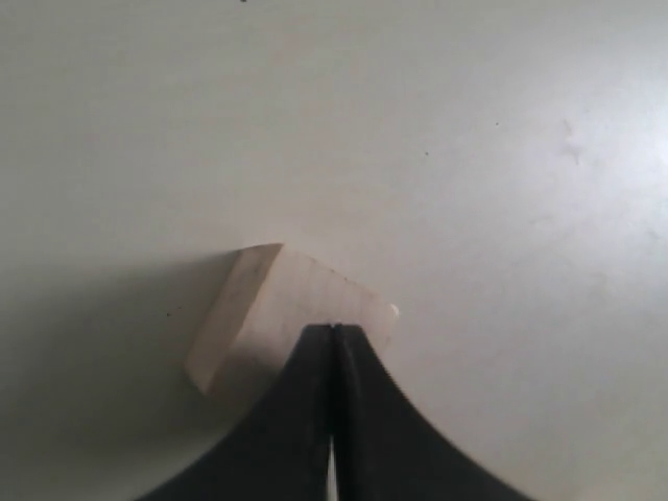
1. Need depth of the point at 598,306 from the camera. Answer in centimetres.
The depth is 22.9 cm.
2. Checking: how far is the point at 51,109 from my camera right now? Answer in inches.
Depth: 5.6 in.
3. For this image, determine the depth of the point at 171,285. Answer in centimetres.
Roughly 15.2 cm from the viewpoint.
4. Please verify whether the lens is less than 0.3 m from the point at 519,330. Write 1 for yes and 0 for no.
1
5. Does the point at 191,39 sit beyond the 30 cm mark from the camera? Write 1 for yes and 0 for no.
0
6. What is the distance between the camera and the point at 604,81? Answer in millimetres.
Approximately 247 mm.
